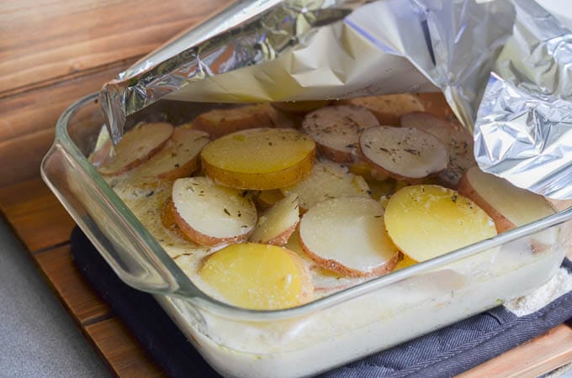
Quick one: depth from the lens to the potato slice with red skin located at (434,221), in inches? Roughly 23 in.
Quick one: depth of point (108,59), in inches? Roughly 29 in.
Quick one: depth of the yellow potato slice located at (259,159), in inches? Roughly 24 in.
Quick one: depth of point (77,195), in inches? Roughly 23 in.
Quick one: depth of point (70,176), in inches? Roughly 23 in.
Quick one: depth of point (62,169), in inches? Roughly 24 in.
